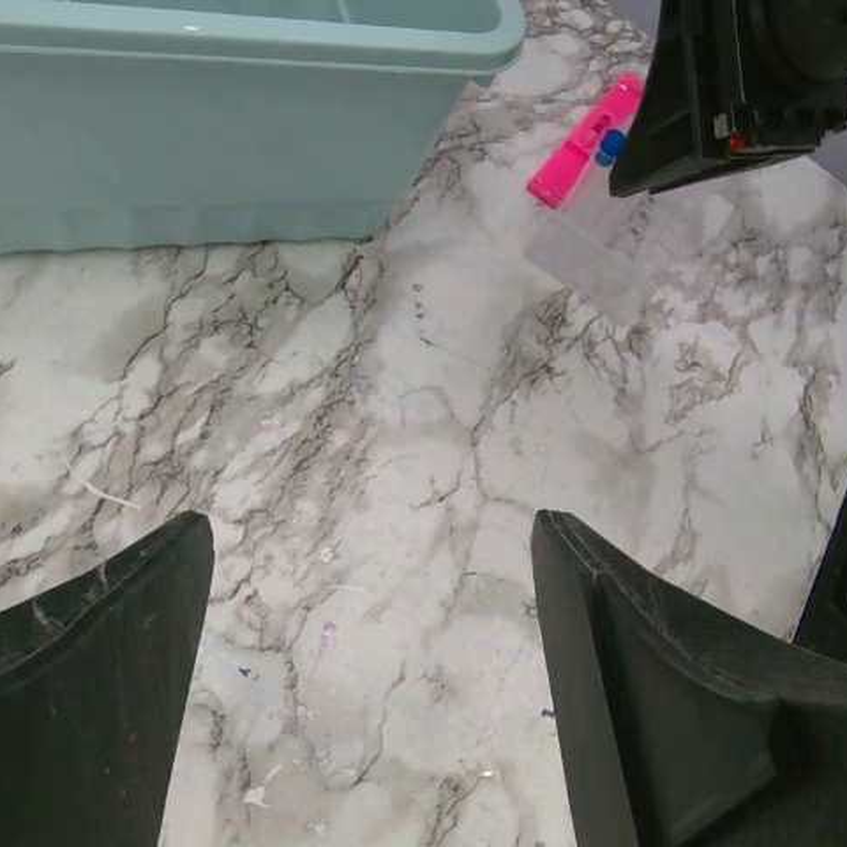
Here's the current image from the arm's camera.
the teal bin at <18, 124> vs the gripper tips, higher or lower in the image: higher
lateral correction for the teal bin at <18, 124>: left
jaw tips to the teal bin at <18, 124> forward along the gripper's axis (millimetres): 185
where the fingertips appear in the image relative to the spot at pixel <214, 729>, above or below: above
